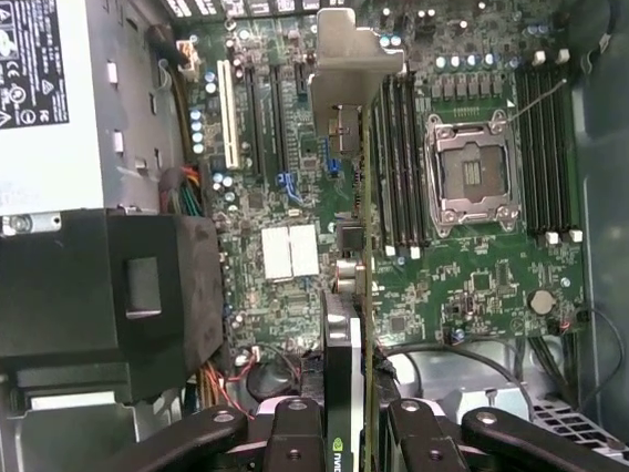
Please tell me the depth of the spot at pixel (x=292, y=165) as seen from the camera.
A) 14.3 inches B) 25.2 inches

A)

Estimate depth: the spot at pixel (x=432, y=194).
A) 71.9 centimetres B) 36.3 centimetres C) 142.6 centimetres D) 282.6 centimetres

B)

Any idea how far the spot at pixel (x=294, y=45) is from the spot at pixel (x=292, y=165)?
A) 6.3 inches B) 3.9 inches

B)

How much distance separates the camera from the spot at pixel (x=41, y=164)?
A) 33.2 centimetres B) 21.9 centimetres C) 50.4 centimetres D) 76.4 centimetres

B)

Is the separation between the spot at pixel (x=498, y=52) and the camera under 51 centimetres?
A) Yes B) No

A)

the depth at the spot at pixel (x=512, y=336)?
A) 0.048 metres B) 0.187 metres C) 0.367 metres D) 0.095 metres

C)

